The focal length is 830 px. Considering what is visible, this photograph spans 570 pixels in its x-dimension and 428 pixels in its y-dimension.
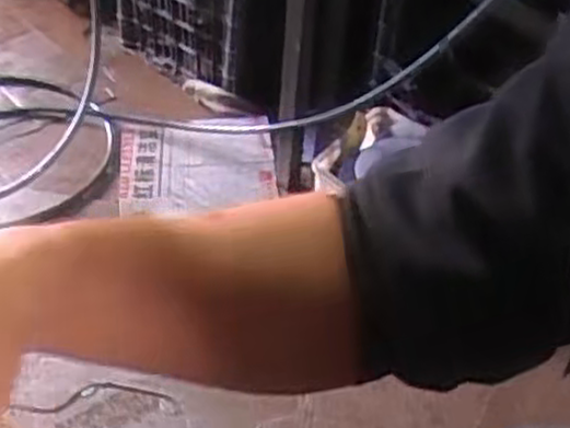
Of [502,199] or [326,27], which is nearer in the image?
[502,199]

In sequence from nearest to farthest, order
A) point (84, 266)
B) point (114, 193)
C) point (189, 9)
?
point (84, 266)
point (114, 193)
point (189, 9)

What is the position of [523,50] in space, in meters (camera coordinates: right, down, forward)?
(0.331, -0.229, 1.187)

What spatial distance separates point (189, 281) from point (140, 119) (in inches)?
36.91

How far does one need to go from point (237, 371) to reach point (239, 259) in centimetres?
5.6

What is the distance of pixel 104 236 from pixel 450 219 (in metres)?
0.154

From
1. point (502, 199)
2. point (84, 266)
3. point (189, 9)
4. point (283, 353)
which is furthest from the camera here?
point (189, 9)

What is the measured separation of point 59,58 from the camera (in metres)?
1.352

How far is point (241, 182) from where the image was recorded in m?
1.181

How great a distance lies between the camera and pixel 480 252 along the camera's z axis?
0.377 m

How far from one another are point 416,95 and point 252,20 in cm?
27.1

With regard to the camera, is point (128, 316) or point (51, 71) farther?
point (51, 71)

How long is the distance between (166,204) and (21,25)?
52.0 cm

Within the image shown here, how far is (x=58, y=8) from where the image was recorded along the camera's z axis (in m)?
1.491

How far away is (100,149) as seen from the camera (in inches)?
47.55

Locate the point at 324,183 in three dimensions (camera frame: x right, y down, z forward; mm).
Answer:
(52, -42, 1128)

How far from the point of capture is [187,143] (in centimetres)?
123.0

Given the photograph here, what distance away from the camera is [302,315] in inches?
16.20

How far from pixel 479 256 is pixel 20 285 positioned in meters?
0.200

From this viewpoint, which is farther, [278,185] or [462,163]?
[278,185]

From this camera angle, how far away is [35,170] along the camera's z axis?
45.35 inches

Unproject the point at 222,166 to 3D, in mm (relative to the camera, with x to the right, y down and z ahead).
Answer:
(-91, -68, 1200)

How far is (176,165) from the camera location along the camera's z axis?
47.25 inches
